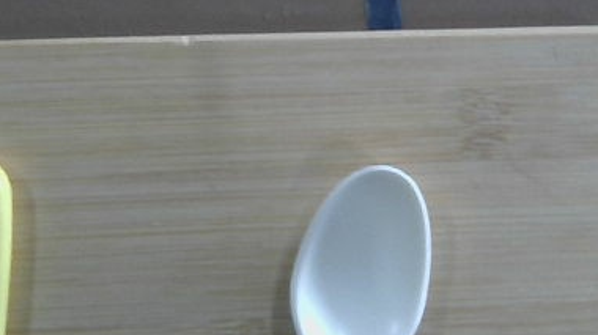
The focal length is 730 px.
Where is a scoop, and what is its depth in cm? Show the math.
Pixel: (361, 268)
Opposite edges: (295, 320), (419, 320)
Apparent size = 419 - 295 = 124 px
Real size ≈ 3.1 cm
Depth = focal length · real size / apparent size = 730 · 3.1 / 124 = 18.2 cm
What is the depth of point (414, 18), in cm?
20.6
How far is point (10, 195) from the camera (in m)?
0.179
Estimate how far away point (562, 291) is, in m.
0.190
